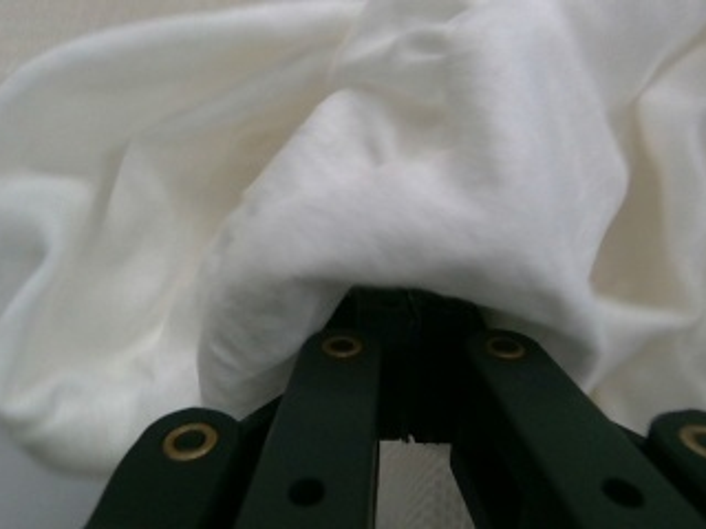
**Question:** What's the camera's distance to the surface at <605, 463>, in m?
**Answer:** 0.053 meters.

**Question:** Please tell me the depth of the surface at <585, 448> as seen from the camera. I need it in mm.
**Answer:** 55 millimeters.

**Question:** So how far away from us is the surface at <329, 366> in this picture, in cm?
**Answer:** 7.5 centimeters.

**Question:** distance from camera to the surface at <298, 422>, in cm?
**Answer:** 6.2 centimeters.

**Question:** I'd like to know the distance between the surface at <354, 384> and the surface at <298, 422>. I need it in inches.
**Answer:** 0.5 inches.

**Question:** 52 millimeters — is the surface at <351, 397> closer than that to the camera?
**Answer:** No.

